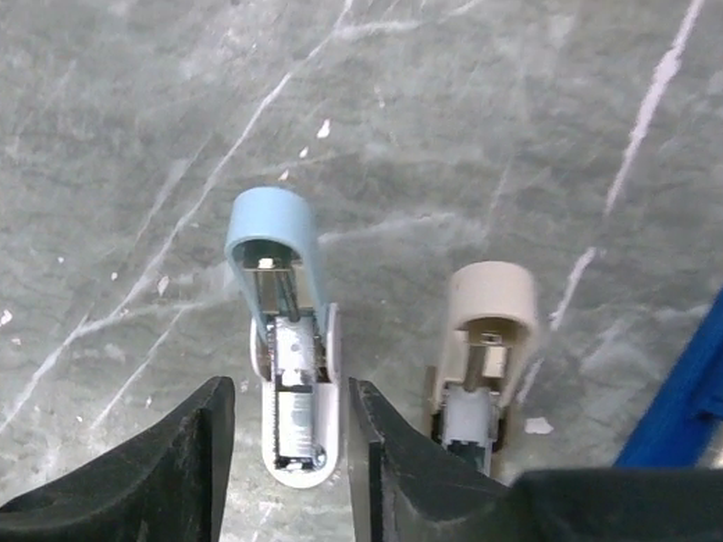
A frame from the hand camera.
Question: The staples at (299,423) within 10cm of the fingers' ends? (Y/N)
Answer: Y

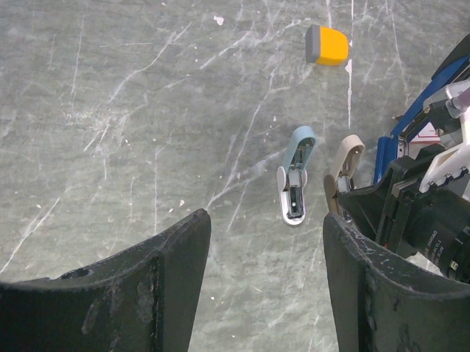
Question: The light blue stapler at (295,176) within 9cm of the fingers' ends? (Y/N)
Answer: N

